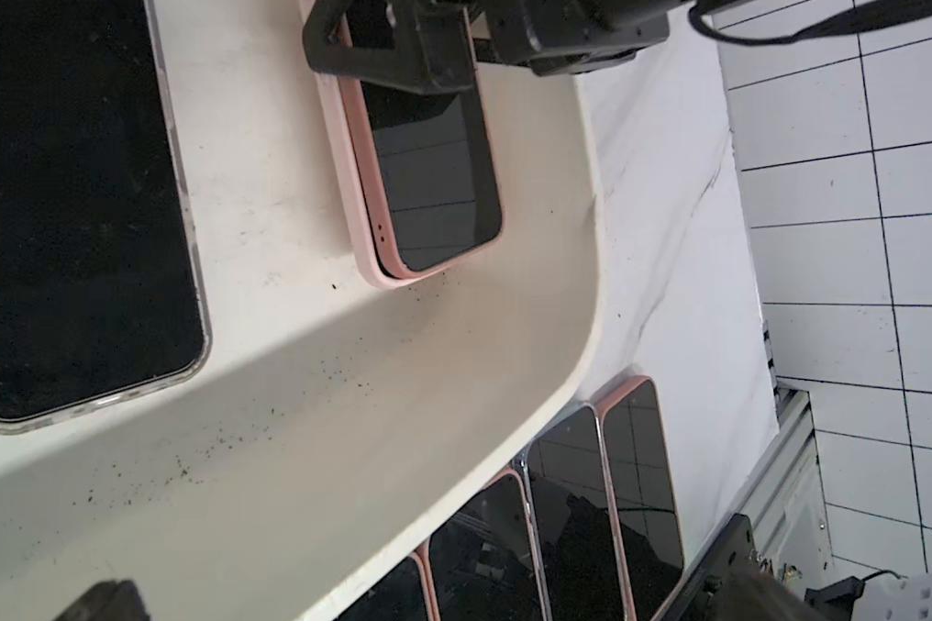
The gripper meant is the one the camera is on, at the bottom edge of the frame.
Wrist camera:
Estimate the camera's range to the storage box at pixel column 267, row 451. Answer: 9.9 inches
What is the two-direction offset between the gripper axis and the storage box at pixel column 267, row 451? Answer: 2.2 inches to the left / 3.7 inches down
